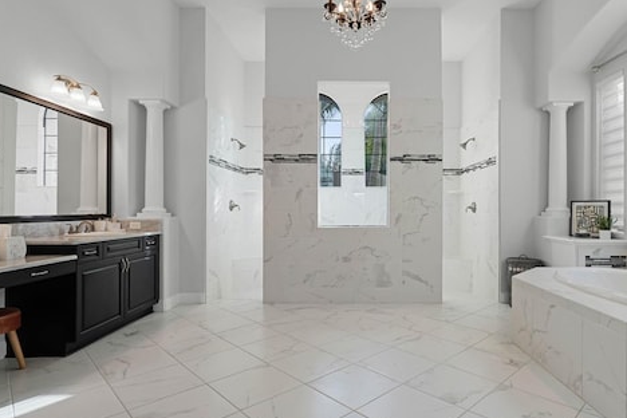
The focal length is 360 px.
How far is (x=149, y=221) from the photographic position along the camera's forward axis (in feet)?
13.4

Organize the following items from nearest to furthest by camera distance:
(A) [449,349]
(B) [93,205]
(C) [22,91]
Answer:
(A) [449,349] < (C) [22,91] < (B) [93,205]

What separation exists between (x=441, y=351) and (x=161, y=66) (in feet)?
12.8

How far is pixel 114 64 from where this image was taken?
4104mm

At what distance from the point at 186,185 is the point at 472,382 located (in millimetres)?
3537

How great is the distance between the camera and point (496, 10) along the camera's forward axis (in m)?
3.92

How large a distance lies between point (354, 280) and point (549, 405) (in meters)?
2.42

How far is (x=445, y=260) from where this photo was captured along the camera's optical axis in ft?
16.1

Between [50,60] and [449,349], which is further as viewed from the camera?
[50,60]

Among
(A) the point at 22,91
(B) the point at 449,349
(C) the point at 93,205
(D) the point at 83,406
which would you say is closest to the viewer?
(D) the point at 83,406

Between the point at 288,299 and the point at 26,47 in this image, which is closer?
the point at 26,47

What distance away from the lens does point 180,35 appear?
14.4 ft

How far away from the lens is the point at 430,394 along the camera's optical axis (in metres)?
2.01

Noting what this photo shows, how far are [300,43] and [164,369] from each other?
3492mm

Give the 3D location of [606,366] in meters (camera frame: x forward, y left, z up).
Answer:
(1.68, -1.51, -0.81)

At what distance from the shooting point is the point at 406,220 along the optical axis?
4025 mm

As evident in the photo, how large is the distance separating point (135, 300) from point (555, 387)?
11.5 ft

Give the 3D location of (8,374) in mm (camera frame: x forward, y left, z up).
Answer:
(2639, 1954, -1079)

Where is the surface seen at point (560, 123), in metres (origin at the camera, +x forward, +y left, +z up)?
(3.66, -2.72, 0.94)

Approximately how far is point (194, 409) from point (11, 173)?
2.31 metres

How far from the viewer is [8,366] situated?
2.79 meters

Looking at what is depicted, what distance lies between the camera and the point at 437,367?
235 centimetres

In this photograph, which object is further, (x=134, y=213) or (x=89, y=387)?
(x=134, y=213)
